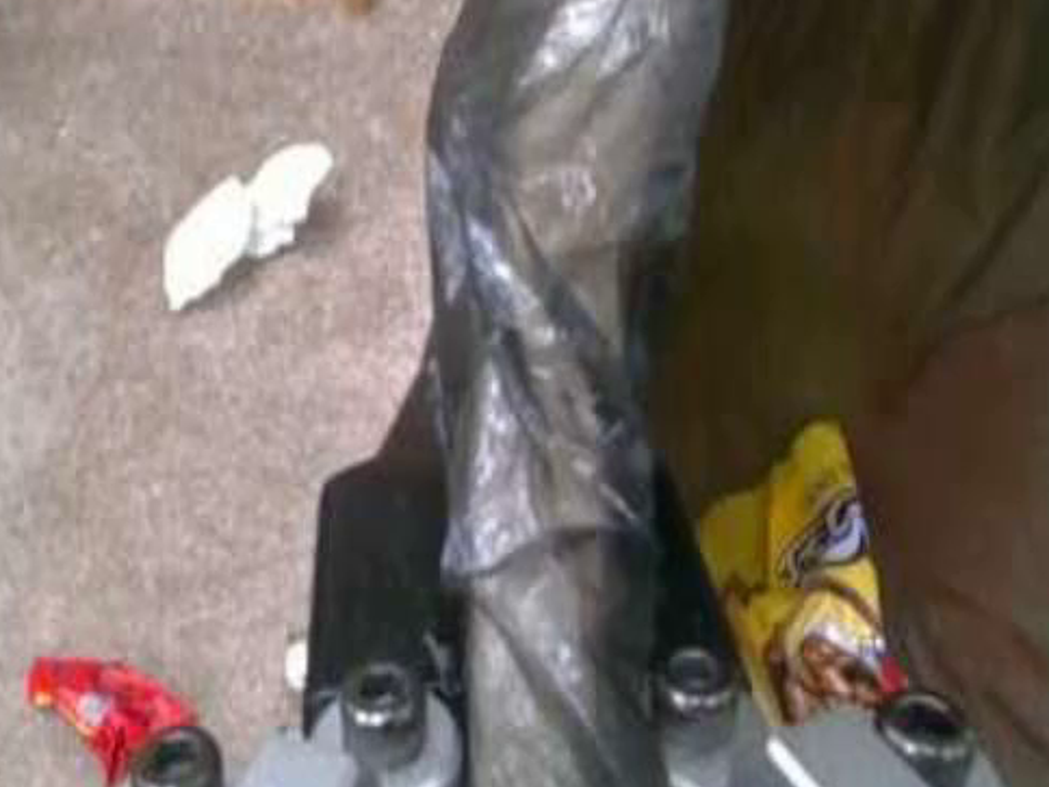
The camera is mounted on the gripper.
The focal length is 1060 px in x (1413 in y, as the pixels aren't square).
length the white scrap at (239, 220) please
10.9 cm

